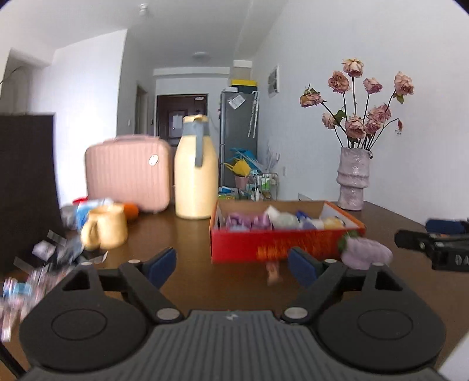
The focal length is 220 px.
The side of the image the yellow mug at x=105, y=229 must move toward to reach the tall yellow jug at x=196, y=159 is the right.
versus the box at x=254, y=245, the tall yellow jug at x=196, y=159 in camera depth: farther
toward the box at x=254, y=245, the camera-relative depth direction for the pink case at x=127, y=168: closer
